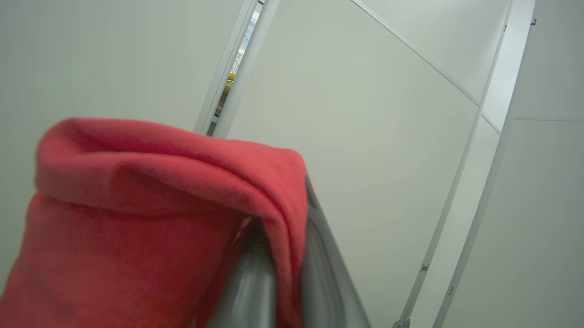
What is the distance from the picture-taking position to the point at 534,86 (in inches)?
31.92

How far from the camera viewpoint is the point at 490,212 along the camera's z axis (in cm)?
90.7

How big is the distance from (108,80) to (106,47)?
2.59 inches

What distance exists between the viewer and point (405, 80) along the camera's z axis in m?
0.776

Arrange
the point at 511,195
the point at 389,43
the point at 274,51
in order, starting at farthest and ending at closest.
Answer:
the point at 511,195
the point at 389,43
the point at 274,51

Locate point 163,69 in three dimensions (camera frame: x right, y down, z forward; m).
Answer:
(-0.280, -0.207, 0.487)

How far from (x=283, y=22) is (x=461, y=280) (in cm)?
123.7

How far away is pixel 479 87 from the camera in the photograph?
0.962m

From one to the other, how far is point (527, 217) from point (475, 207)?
0.197 meters

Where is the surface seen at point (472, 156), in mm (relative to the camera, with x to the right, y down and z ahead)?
(850, -27, 1010)

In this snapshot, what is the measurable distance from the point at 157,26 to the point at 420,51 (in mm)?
812

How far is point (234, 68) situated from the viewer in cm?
54.7

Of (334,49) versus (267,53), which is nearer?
(267,53)

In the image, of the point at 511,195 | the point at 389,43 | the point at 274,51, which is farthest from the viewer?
the point at 511,195

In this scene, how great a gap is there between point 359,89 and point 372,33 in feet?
0.582

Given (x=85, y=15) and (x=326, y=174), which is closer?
(x=85, y=15)

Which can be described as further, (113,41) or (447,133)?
(447,133)

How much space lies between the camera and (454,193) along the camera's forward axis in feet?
3.415

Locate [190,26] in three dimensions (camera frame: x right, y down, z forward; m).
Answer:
(-0.225, -0.306, 0.494)

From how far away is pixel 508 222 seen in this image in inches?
33.36

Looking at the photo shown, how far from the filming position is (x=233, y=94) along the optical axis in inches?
22.01

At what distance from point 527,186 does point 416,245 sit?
0.481 metres

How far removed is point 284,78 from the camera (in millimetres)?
603
